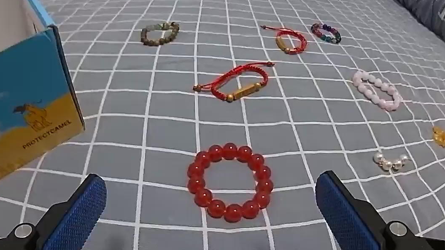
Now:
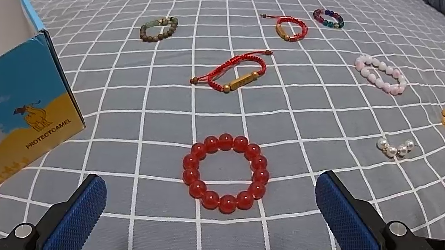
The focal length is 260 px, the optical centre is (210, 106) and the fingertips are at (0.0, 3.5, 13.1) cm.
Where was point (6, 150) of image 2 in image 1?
[2, 149]
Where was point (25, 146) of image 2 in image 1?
[21, 147]
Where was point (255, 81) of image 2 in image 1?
[257, 92]
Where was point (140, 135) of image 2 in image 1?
[143, 141]
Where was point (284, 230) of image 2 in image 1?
[289, 239]
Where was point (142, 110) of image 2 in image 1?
[145, 115]
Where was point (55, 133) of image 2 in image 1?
[53, 134]
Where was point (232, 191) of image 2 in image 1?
[238, 200]
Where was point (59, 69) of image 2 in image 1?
[64, 68]
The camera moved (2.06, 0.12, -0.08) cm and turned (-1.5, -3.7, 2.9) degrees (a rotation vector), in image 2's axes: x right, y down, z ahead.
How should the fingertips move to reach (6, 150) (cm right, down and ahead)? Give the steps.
Same point in image 1: (2, 149)
Lens distortion: too large to triangulate
Depth by eye ≈ 18.4 cm
Right of the camera ≈ -19.0 cm
Down from the camera ≈ 4.1 cm
From the fingertips = (right, down, depth) − fingertips = (-19.0, 4.1, 18.4) − (0.0, 3.5, 13.1) = (-19.0, 0.6, 5.3) cm
If I closed now, would that point be between the fingertips? no
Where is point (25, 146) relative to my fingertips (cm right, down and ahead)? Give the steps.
Same point in image 1: (21, 147)
Lens distortion: too large to triangulate
Depth by eye ≈ 19.9 cm
Right of the camera ≈ -17.6 cm
Down from the camera ≈ 3.9 cm
From the fingertips = (right, down, depth) − fingertips = (-17.6, 3.9, 19.9) − (0.0, 3.5, 13.1) = (-17.6, 0.4, 6.8) cm
If I closed now, would that point be between the fingertips? no
